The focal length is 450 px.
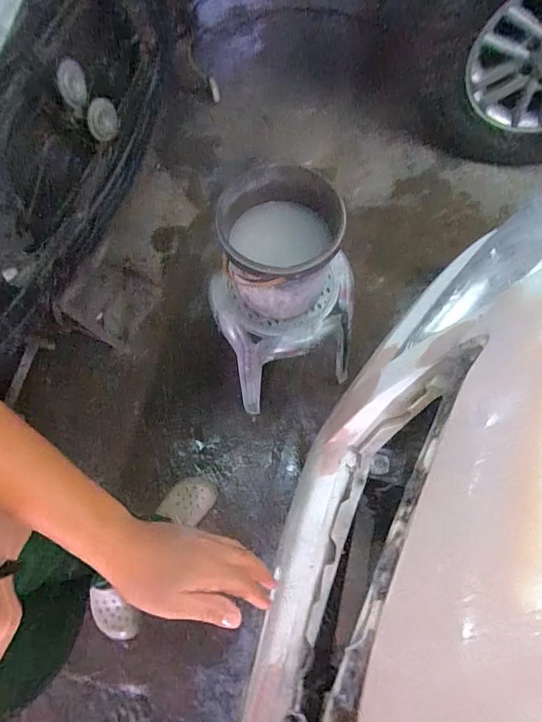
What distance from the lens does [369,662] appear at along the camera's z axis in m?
0.380

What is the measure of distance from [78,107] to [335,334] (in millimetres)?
807

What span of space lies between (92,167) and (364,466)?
1029 mm

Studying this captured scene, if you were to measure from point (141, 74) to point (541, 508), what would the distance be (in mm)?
1568

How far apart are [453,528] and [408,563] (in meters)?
0.052

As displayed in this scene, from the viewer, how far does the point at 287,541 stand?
671 mm

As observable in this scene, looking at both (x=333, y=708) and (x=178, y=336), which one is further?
(x=178, y=336)

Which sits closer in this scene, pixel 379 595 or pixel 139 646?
pixel 379 595

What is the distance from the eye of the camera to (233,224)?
3.169 feet

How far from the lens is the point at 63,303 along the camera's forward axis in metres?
1.302

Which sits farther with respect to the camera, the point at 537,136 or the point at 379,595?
the point at 537,136

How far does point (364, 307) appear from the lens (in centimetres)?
160.4

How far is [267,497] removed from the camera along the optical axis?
1.296 metres

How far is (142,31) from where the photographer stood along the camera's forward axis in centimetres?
122.3

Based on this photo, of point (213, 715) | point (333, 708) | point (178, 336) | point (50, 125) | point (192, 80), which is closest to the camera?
point (333, 708)

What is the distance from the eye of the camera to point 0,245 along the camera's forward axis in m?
1.028

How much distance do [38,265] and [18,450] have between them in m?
0.862

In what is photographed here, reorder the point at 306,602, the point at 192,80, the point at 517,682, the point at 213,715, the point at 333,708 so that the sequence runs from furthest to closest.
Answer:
the point at 192,80 > the point at 213,715 > the point at 306,602 > the point at 333,708 > the point at 517,682

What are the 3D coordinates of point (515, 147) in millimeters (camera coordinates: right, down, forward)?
(899, -788, 1643)

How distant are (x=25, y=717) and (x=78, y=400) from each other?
816mm

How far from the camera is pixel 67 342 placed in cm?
142.3

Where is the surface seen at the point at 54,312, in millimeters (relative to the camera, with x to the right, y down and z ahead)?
(-648, -144, 1338)

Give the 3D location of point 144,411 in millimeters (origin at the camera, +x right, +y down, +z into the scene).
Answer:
(-403, 161, 1425)
